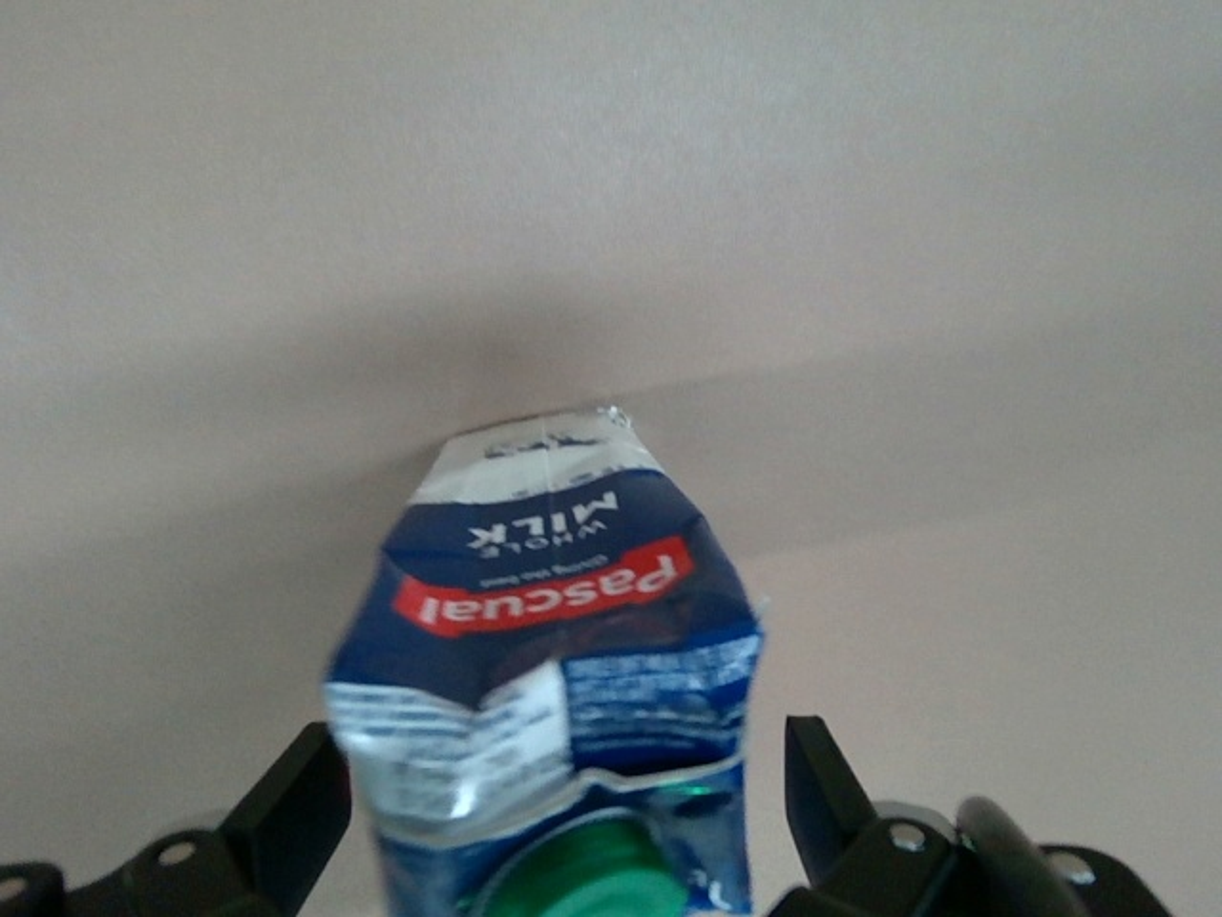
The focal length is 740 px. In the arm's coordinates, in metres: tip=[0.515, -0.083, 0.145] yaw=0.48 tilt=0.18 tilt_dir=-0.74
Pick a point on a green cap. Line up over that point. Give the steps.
Green cap: at (600, 868)
Where the gripper would land: (562, 511)
Offset right in the picture ≈ 0.004 m
Offset up in the picture ≈ 0.010 m (measured in the arm's xy plane; from this camera angle, the point appears below the landing spot)
Picture right, in the arm's axes = (cos(yaw), sin(yaw)) = (cos(0.48), sin(0.48)) = (0.887, 0.462)
Picture up, in the arm's axes = (-sin(yaw), cos(yaw)) = (-0.462, 0.887)
Move = offset right × picture right + offset up × picture up = 0.004 × (0.887, 0.462) + 0.010 × (-0.462, 0.887) = (-0.001, 0.011) m
New position = tip + move = (0.515, -0.083) + (-0.001, 0.011) = (0.514, -0.072) m
Length of the move = √((-0.001)² + 0.011²) = 0.011 m
Lined up before moving (within 0.02 m)? 0.011 < 0.02, so yes
